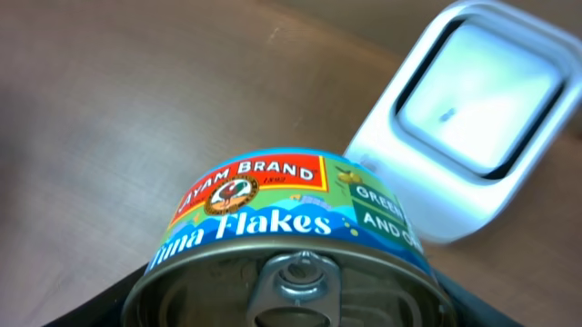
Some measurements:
How long is a straight line from the fingertips to the metal can at pixel <289, 251>?
4.5 centimeters
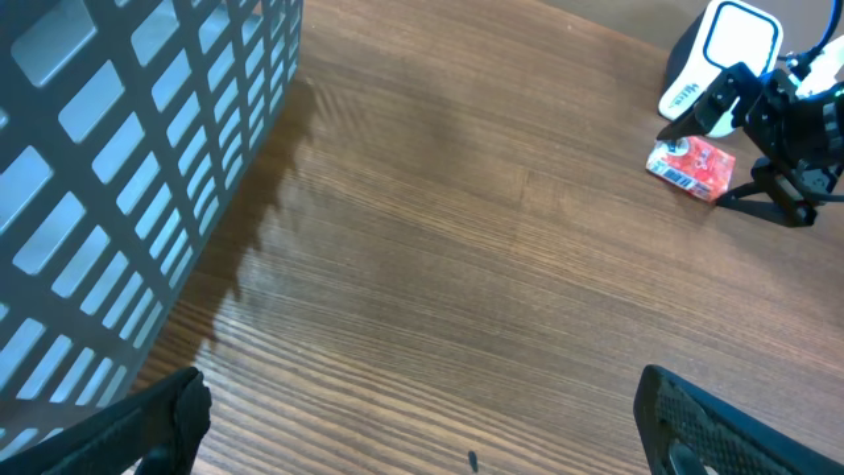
How long is a straight line from the fingertips to the grey basket at pixel <145, 81>?
14.2 centimeters
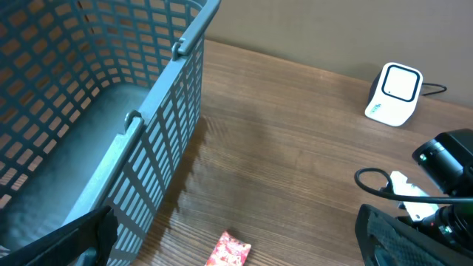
How long is a straight line from the fingertips to the small red packet at pixel <229, 255>?
31.4 centimeters
